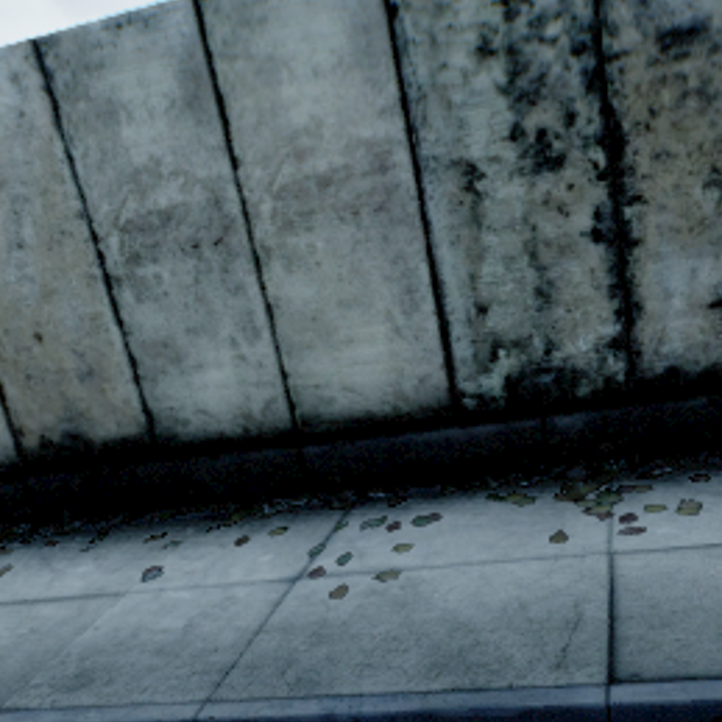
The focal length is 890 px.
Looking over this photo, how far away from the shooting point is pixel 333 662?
4.16 m

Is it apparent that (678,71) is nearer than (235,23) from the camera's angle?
Yes

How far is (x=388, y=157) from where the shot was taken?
243 inches

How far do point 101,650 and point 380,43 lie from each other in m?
4.06

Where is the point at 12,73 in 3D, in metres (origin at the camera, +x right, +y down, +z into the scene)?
(-2.36, -1.87, 6.75)

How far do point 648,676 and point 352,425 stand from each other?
3.48 meters

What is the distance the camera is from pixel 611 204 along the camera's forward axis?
5.86 m

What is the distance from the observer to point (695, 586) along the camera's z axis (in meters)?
4.16

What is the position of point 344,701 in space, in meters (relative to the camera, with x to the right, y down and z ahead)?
(-0.07, 1.52, 3.78)

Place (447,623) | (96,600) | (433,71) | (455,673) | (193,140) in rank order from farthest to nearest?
(193,140) > (433,71) > (96,600) > (447,623) > (455,673)

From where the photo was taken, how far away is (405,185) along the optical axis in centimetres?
618

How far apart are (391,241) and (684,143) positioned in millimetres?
1928

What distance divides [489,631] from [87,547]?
11.9 ft

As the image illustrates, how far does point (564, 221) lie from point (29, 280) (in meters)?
3.96

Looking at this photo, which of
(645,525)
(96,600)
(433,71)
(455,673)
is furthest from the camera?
(433,71)

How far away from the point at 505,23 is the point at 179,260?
2.69 metres

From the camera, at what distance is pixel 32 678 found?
15.3ft

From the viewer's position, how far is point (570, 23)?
5736mm

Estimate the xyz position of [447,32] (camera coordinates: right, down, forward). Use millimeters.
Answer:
(551, -1938, 5933)

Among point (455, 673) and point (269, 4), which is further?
point (269, 4)

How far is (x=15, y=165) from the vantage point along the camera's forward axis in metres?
6.90

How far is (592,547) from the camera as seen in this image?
487 cm
